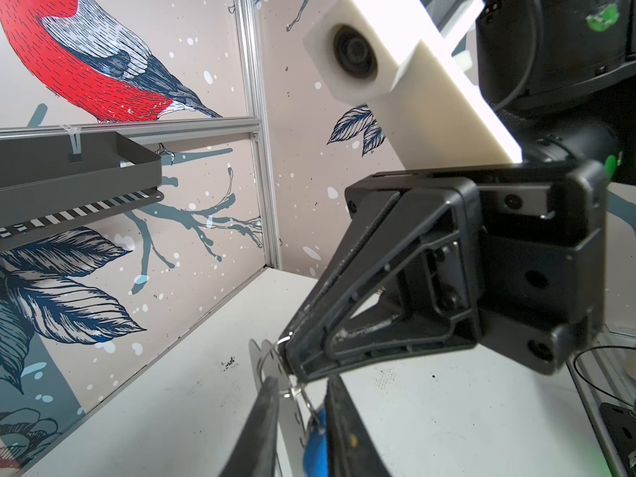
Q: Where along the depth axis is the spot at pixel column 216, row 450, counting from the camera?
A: 387 mm
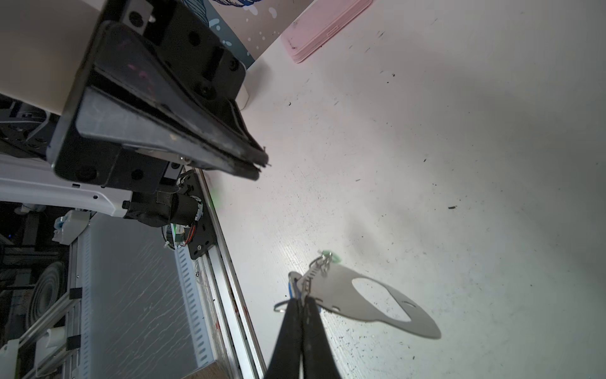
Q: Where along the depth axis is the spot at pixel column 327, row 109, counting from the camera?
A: 427 mm
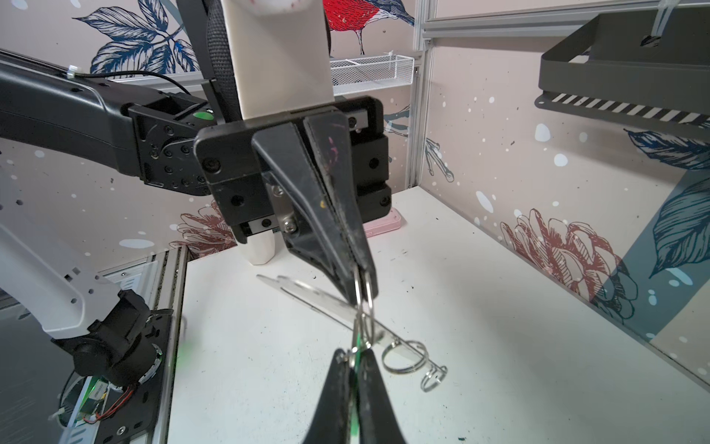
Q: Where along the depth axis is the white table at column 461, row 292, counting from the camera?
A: 505 mm
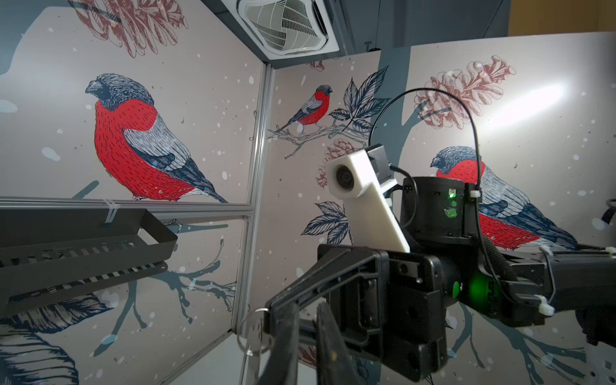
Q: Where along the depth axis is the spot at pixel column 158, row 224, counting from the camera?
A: 425 mm
